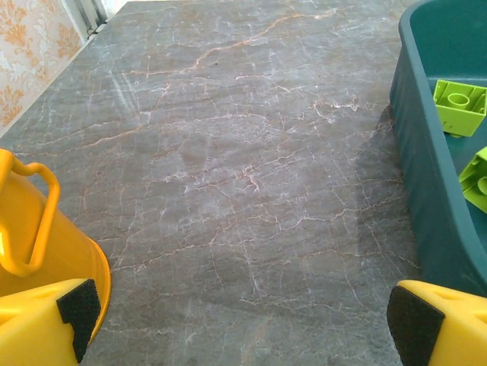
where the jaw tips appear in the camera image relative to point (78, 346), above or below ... above
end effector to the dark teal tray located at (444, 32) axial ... 17.9 cm
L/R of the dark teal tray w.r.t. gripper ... right
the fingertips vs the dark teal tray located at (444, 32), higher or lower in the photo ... lower
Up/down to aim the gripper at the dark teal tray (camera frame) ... up
